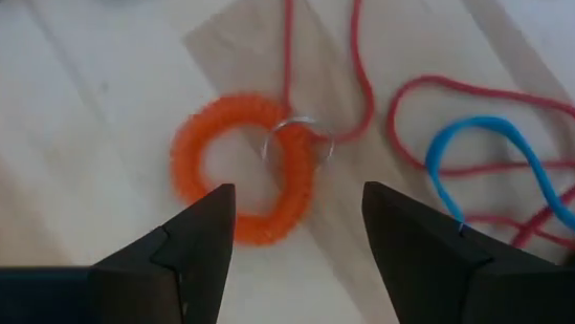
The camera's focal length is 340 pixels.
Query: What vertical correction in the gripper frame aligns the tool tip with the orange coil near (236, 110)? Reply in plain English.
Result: The up/down move of the end effector in its own frame that lines it up with the orange coil near (236, 110) is 2.3 cm up.
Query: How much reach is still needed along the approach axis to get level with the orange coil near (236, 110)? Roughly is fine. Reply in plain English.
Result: Along the tool axis, the orange coil near (236, 110) sits beyond the tool tip by 1 inch.
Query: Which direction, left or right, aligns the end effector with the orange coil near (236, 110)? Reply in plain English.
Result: Measured against the claw, the orange coil near (236, 110) lies left.
